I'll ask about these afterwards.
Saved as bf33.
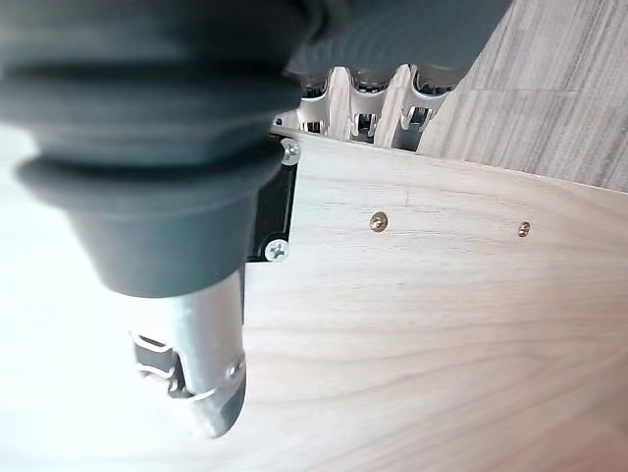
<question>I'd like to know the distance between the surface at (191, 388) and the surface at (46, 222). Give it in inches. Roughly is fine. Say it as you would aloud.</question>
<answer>three inches</answer>
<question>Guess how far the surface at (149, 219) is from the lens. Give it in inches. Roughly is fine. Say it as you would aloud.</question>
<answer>two inches</answer>
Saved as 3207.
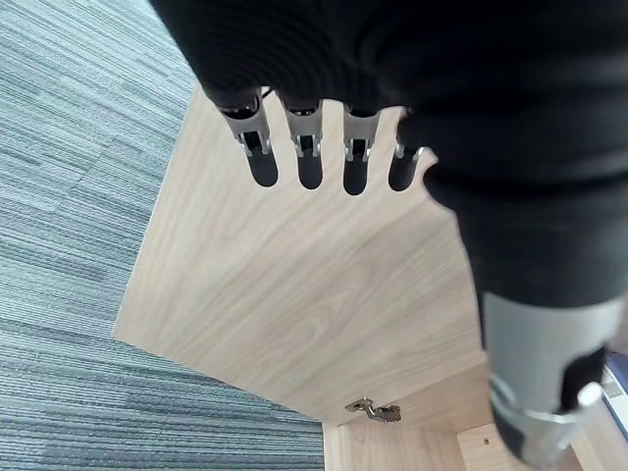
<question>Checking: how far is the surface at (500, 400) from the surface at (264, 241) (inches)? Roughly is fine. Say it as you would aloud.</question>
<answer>nine inches</answer>
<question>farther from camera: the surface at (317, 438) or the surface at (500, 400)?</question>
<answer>the surface at (317, 438)</answer>
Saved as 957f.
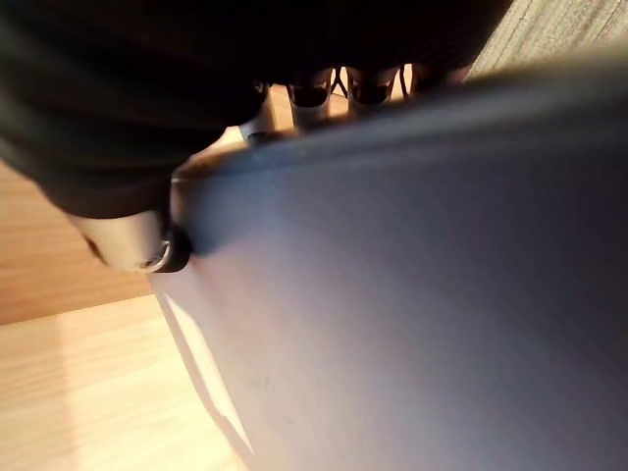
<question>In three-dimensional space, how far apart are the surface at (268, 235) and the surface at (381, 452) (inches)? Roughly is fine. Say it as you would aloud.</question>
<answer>three inches</answer>
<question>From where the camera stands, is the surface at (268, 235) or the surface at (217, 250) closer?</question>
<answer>the surface at (268, 235)</answer>
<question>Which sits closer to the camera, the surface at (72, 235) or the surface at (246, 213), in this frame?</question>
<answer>the surface at (246, 213)</answer>
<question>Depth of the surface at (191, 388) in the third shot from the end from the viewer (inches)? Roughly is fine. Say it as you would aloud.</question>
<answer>three inches</answer>
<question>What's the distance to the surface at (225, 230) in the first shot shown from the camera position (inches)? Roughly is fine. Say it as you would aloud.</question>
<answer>three inches</answer>
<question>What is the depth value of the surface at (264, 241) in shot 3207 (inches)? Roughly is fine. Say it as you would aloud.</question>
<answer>eleven inches</answer>
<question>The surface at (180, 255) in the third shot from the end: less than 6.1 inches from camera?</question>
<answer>yes</answer>
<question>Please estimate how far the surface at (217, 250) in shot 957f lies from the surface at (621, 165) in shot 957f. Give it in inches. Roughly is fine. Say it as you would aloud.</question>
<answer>three inches</answer>
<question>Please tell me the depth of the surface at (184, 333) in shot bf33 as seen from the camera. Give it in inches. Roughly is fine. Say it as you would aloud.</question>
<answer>three inches</answer>
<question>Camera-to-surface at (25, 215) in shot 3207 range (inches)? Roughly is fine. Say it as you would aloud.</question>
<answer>eighteen inches</answer>
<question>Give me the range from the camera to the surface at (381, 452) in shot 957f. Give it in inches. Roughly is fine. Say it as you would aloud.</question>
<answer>three inches</answer>
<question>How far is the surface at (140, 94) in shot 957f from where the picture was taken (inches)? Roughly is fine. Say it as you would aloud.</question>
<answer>two inches</answer>
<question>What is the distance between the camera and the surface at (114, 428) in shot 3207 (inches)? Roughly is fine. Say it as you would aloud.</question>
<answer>sixteen inches</answer>
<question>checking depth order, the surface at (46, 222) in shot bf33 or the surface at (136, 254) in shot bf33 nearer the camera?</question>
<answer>the surface at (136, 254) in shot bf33</answer>
